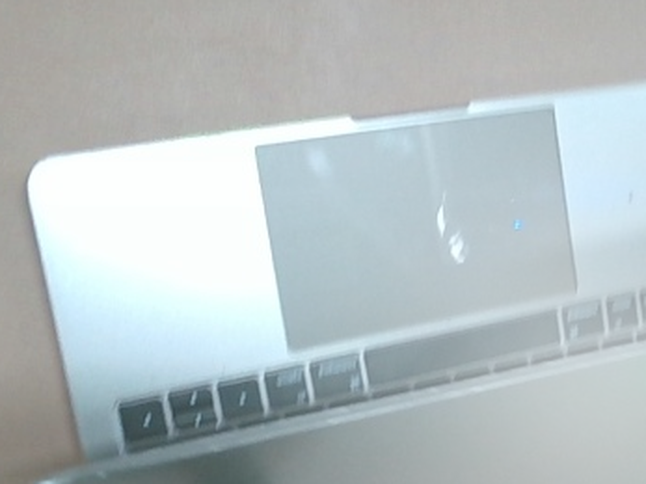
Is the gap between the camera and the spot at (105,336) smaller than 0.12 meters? no
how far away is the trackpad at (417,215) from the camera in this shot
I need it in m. The camera is 0.306 meters from the trackpad at (417,215).
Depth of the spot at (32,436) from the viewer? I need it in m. Approximately 0.262 meters.
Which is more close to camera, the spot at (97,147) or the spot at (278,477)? The spot at (278,477).
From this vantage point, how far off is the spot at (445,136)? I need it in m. Roughly 0.311 meters from the viewpoint.
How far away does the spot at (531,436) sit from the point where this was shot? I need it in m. It's 0.189 meters away.
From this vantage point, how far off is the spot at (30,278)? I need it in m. Somewhere near 0.264 meters.
